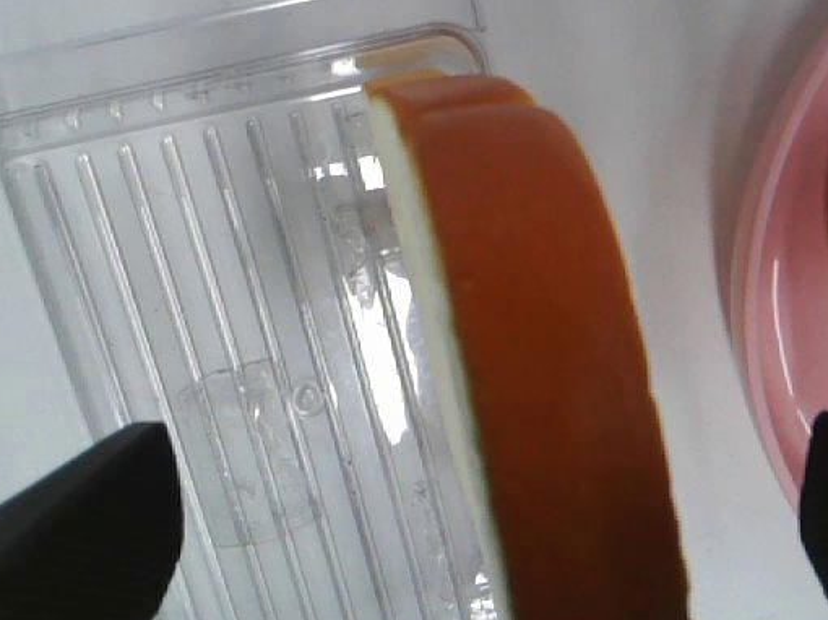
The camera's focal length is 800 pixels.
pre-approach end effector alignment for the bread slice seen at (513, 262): right 0.1 inches, up 1.7 inches
